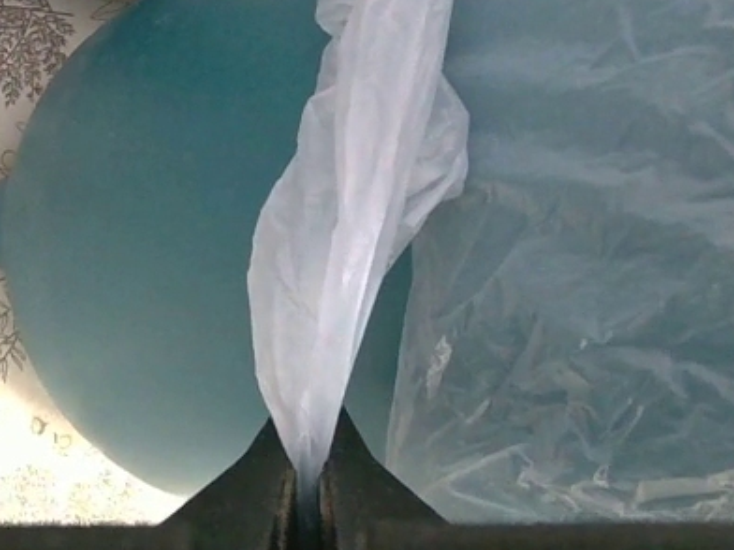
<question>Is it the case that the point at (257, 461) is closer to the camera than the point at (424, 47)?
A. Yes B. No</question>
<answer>A</answer>
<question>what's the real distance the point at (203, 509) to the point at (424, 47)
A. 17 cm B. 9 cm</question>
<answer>B</answer>
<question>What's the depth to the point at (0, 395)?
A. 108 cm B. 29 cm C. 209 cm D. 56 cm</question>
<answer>B</answer>
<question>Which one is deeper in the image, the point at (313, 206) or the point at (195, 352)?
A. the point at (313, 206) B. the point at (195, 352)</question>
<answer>B</answer>
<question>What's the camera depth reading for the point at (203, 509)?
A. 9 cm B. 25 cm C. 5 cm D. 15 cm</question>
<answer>A</answer>
